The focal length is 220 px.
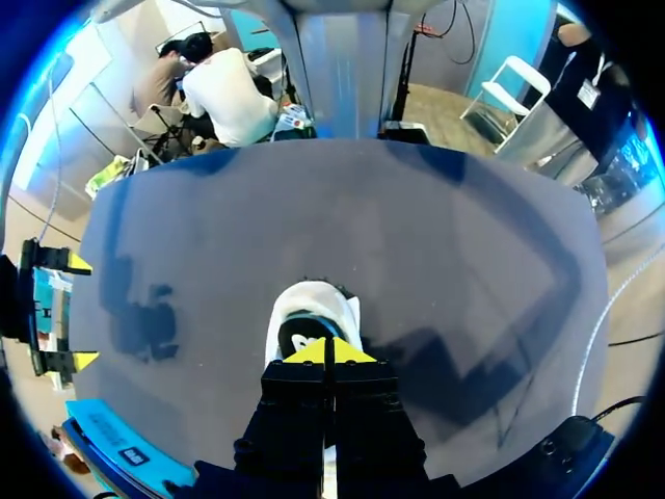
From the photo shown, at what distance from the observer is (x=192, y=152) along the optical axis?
4.797 ft

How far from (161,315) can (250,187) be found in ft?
0.89

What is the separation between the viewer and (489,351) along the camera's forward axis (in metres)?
0.23

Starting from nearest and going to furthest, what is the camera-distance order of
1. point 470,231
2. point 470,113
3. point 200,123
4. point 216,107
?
1. point 470,231
2. point 216,107
3. point 200,123
4. point 470,113

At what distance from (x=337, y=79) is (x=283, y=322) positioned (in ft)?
1.97

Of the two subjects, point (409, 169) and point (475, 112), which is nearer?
point (409, 169)

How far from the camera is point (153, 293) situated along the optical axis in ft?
0.97

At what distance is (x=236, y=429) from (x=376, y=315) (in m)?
0.27

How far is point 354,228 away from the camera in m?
0.30

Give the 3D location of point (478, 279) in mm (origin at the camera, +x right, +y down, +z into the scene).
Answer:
(212, 35, 263)

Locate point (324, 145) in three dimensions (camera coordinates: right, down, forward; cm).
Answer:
(-1.1, -19.4, 35.4)

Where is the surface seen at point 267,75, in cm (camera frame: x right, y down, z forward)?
(-47.0, -133.7, 118.1)

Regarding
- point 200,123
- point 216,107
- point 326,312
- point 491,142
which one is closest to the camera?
point 326,312

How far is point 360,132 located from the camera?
2.141 feet

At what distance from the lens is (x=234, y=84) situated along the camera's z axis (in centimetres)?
84.2

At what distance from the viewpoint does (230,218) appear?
32.4 cm

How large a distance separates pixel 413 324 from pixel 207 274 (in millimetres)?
302

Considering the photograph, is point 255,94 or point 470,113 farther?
point 470,113

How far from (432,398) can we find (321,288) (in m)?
0.22

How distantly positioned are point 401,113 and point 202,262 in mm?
1212

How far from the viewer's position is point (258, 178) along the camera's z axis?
1.128 feet

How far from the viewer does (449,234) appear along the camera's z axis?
287 mm

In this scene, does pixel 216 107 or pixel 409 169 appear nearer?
pixel 409 169
